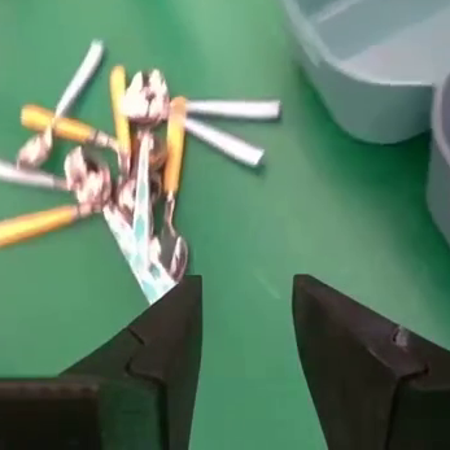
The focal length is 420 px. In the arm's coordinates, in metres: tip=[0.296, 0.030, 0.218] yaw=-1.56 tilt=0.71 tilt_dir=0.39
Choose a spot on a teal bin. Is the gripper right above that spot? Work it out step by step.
Teal bin: pixel (387, 35)
Going straight down, the gripper lands at: (312, 329)
Offset right in the image ≈ 0.080 m
Offset up in the image ≈ 0.246 m
Image right, in the arm's axes = (cos(yaw), sin(yaw)) = (cos(-1.56), sin(-1.56)) = (0.011, -1.000)
Image up, in the arm's axes = (-sin(yaw), cos(yaw)) = (1.000, 0.011)
Move = offset right × image right + offset up × image up = 0.080 × (0.011, -1.000) + 0.246 × (1.000, 0.011) = (0.247, -0.077) m
Target = tip + move = (0.296, 0.030) + (0.247, -0.077) = (0.543, -0.047) m
Length of the move = √(0.247² + (-0.077)²) = 0.259 m
Lined up (within 0.02 m)? 0.259 ≥ 0.02, so no
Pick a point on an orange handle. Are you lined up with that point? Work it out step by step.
Orange handle: pixel (9, 231)
Going straight down, the gripper lands at: (312, 329)
Offset right in the image ≈ -0.281 m
Offset up in the image ≈ 0.094 m
Image right, in the arm's axes = (cos(yaw), sin(yaw)) = (cos(-1.56), sin(-1.56)) = (0.011, -1.000)
Image up, in the arm's axes = (-sin(yaw), cos(yaw)) = (1.000, 0.011)
Move = offset right × image right + offset up × image up = -0.281 × (0.011, -1.000) + 0.094 × (1.000, 0.011) = (0.091, 0.282) m
Target = tip + move = (0.296, 0.030) + (0.091, 0.282) = (0.387, 0.312) m
Length of the move = √(0.091² + 0.282²) = 0.296 m
Lined up (within 0.02 m)? 0.296 ≥ 0.02, so no
